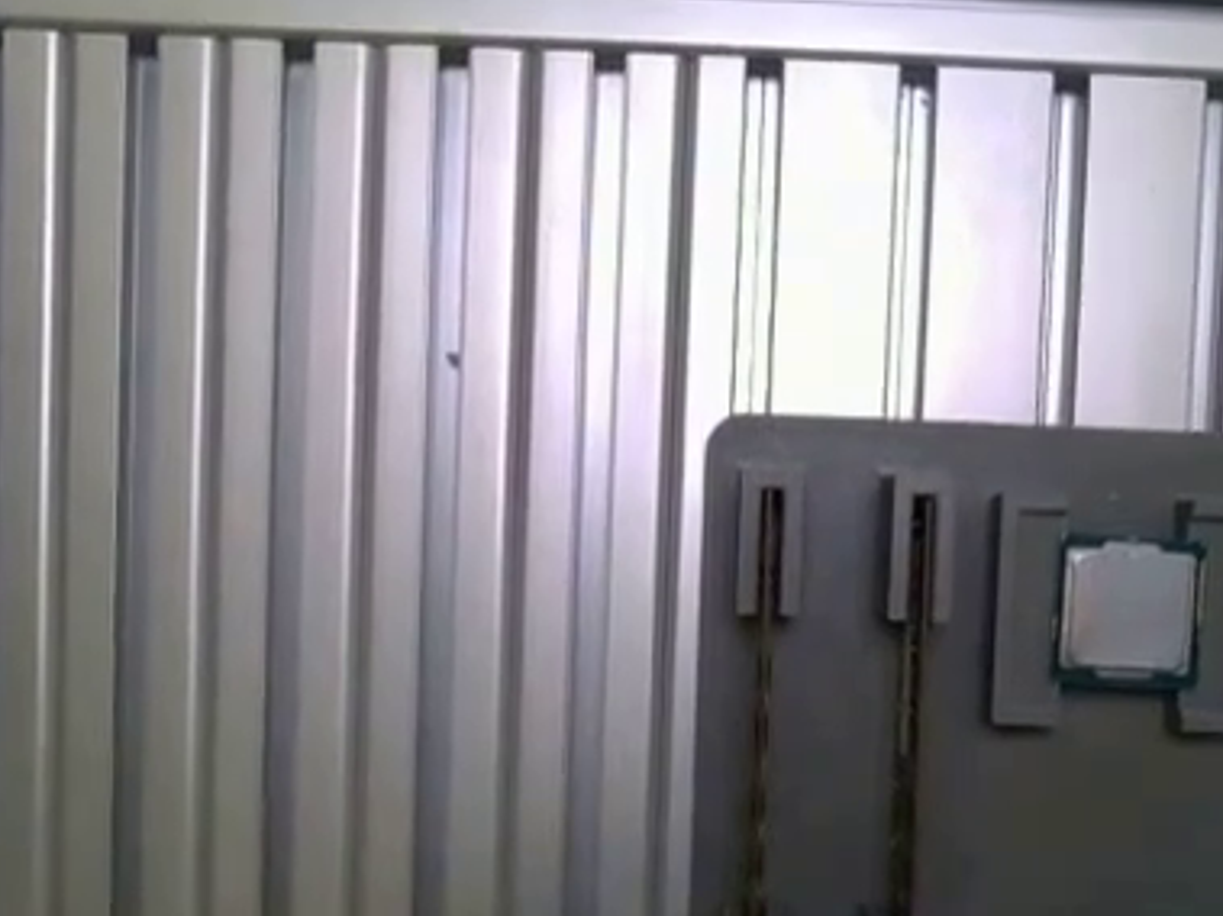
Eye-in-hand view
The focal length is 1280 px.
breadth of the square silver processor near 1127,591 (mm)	33
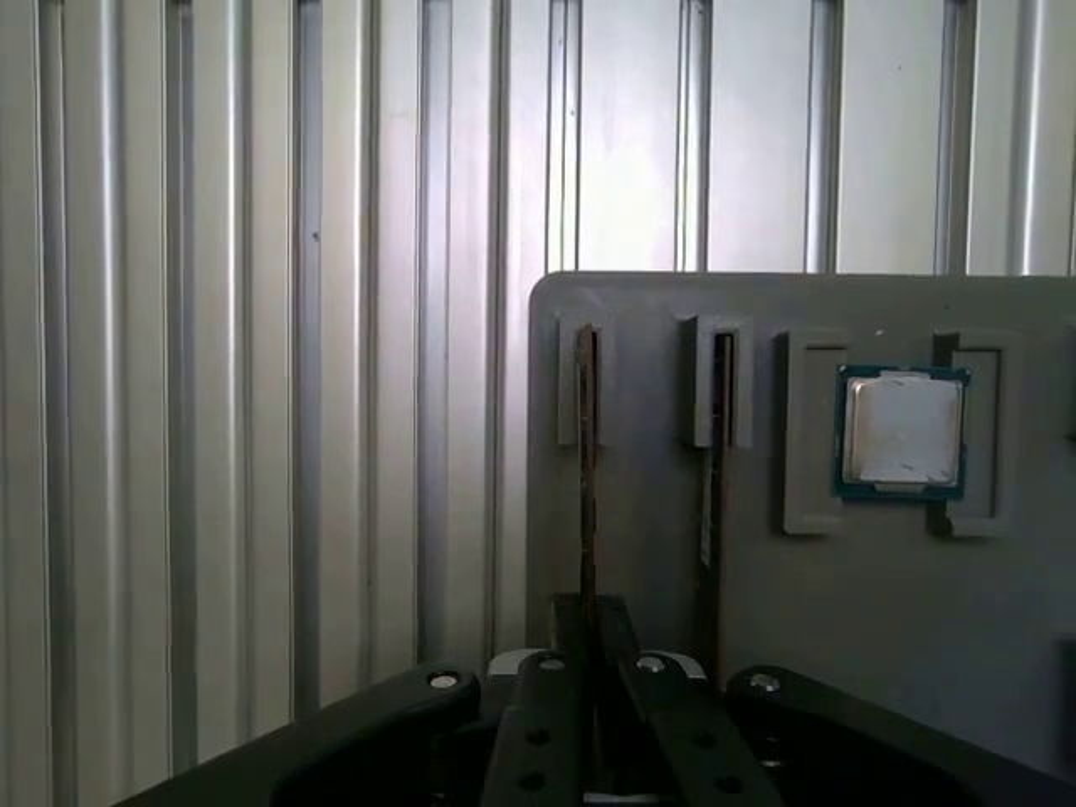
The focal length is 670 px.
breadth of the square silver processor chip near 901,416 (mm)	32
